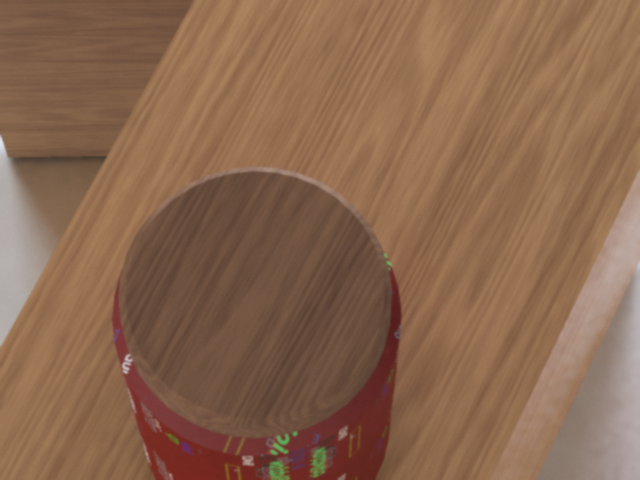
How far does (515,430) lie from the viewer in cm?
77.3

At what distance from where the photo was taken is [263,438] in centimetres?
63.2

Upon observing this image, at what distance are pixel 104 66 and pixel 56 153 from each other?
0.447ft

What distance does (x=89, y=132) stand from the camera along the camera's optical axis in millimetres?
1401

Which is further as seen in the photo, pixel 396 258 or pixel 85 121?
pixel 85 121

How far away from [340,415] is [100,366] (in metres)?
0.15

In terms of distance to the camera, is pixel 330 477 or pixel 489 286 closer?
pixel 330 477

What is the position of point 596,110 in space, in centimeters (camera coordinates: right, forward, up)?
(9.1, 79.6, 4.3)

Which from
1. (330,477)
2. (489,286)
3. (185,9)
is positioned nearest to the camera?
(330,477)

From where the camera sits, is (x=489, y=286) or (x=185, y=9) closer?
(x=489, y=286)

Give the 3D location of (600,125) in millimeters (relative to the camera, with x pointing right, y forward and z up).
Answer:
(92, 794, 38)

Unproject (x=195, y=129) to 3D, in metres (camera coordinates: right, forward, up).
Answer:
(-0.041, 0.793, 0.036)

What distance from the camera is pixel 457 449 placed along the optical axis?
29.86 inches

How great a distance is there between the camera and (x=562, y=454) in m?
1.38

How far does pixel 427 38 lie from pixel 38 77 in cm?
55.3

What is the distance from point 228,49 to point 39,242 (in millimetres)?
640

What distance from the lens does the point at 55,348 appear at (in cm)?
76.9

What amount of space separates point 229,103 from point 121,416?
11.2 centimetres

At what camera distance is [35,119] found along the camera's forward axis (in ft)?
4.53

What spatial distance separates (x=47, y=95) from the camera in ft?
4.42

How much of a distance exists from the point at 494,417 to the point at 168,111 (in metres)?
0.15

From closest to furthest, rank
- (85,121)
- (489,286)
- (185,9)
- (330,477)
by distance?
(330,477) < (489,286) < (185,9) < (85,121)

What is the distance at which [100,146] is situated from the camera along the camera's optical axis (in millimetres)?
1423
